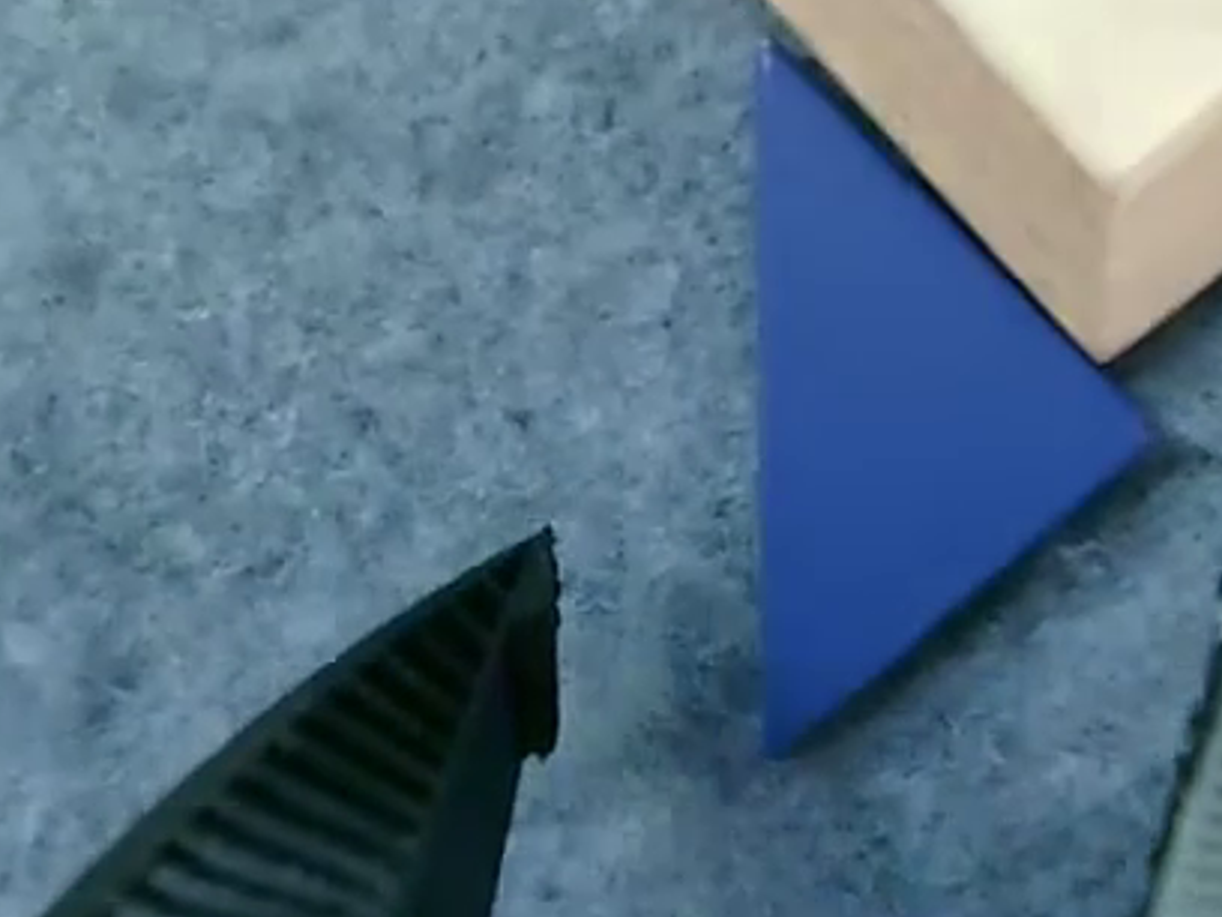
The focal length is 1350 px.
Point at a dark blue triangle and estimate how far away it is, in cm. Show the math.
Pixel: (909, 406)
Edge pixels: (760, 400), (1131, 396)
Size in the image = √((1131 − 760)² + (400 − 396)²) = 371 px
True size ≈ 3.1 cm
Depth = focal length × true size / size in the image = 1350 × 3.1 / 371 = 11.3 cm
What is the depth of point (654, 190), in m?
0.125
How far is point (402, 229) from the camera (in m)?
0.130
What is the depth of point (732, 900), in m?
0.140
